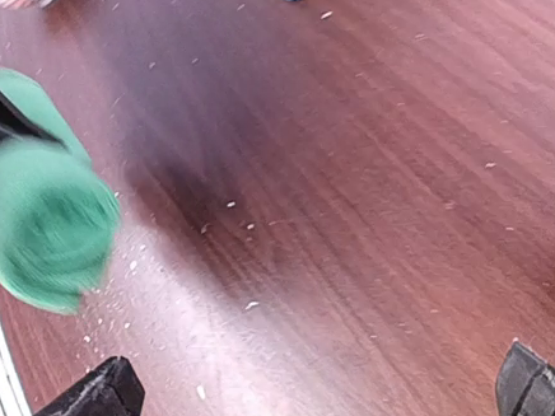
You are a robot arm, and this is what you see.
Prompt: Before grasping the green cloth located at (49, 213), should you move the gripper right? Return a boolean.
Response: false

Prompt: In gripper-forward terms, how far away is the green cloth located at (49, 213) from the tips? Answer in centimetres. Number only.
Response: 7.7

